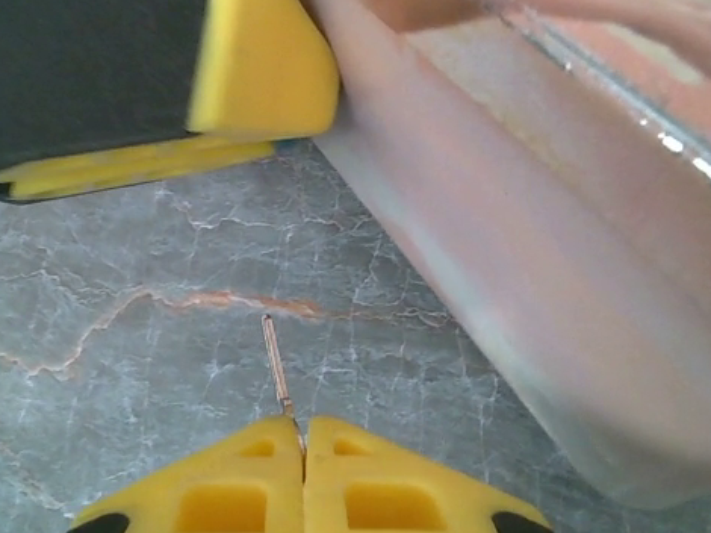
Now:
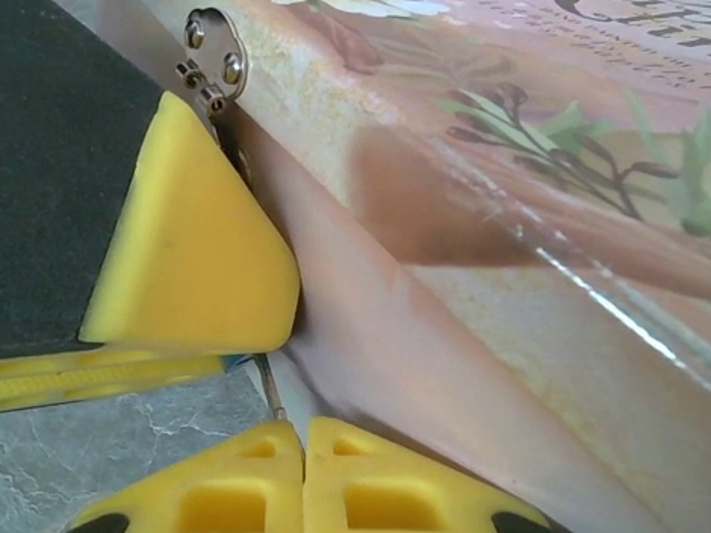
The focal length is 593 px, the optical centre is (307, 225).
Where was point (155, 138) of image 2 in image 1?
moved
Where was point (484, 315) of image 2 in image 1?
moved
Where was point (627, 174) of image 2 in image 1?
moved
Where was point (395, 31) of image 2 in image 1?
out of view
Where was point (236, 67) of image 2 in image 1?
moved
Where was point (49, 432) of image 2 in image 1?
[89, 234]
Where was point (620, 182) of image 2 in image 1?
moved
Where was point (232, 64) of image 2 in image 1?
moved
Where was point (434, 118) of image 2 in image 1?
moved
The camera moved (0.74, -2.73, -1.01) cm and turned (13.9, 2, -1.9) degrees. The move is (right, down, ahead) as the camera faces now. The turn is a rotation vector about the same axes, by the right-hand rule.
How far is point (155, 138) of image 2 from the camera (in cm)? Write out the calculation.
Match in image 1: it moved, so can't triangulate
Estimated depth ≈ 7.8 cm
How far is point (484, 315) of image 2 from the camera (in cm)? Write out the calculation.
Match in image 1: it moved, so can't triangulate
Estimated depth ≈ 6.2 cm
